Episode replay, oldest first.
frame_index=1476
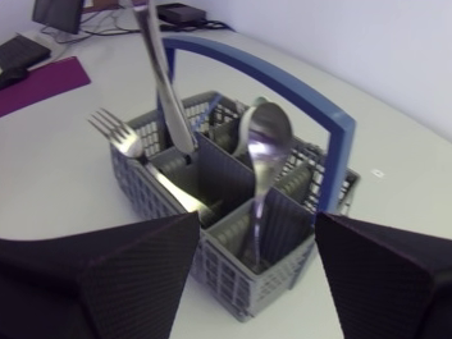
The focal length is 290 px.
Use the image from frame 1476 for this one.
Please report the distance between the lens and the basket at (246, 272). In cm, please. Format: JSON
{"result_cm": 18.4}
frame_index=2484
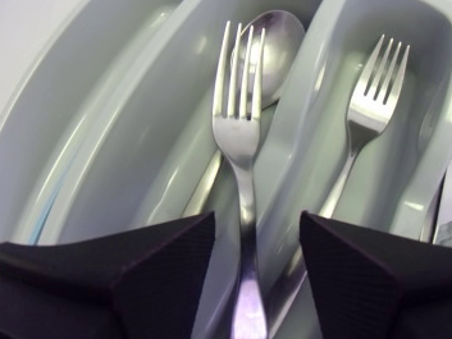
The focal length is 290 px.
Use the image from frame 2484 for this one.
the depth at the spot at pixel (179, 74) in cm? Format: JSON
{"result_cm": 13.7}
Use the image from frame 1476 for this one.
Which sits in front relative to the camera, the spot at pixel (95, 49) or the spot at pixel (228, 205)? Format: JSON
{"result": "spot at pixel (228, 205)"}
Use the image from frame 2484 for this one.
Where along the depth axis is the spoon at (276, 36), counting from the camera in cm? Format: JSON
{"result_cm": 14.7}
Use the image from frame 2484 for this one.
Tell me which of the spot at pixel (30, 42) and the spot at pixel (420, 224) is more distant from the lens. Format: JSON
{"result": "spot at pixel (30, 42)"}
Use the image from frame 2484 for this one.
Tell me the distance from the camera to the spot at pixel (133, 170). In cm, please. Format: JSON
{"result_cm": 13.5}
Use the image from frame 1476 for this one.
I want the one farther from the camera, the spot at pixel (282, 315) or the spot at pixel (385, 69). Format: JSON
{"result": "spot at pixel (385, 69)"}
